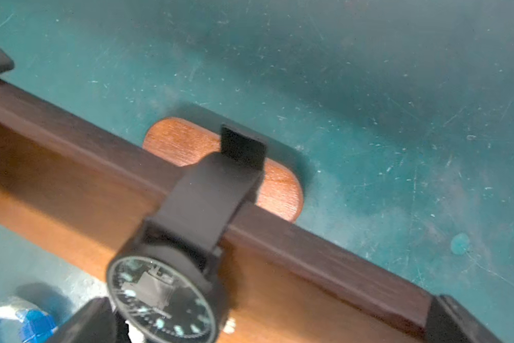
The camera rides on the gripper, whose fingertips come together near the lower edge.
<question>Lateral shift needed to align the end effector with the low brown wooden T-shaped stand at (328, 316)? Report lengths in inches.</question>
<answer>Right by 0.7 inches</answer>
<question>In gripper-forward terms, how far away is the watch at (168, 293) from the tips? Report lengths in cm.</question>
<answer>Approximately 0.9 centimetres</answer>
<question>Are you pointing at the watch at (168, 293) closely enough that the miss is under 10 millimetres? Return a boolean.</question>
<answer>False</answer>
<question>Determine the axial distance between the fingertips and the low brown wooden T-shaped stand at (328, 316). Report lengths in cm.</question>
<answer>Approximately 0.6 centimetres</answer>
